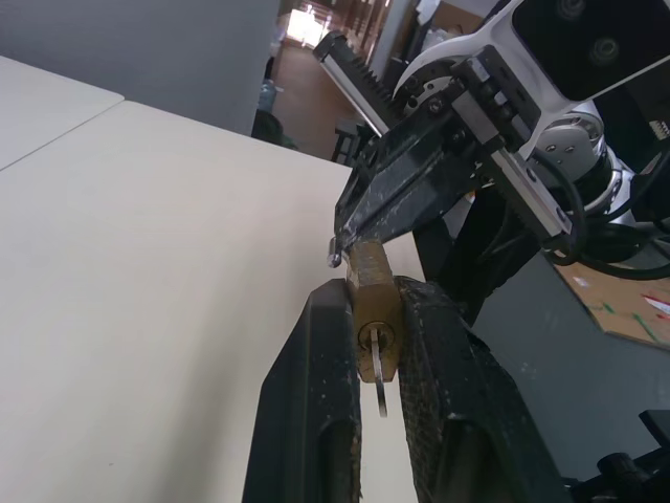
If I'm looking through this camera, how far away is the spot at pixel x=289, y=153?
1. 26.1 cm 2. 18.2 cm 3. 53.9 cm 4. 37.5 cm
3.
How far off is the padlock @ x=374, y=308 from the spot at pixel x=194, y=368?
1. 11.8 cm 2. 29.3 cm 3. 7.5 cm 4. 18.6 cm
4.
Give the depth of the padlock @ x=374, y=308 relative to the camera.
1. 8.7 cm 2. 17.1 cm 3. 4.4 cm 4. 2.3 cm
1.
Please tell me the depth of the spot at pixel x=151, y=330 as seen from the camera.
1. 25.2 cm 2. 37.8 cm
1.
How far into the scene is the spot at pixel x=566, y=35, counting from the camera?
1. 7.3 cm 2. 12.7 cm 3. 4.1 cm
2.
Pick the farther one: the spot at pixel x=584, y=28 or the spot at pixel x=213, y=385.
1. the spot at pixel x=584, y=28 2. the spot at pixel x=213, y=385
2.
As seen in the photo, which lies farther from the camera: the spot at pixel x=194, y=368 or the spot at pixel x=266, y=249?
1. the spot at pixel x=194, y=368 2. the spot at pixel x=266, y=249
2.
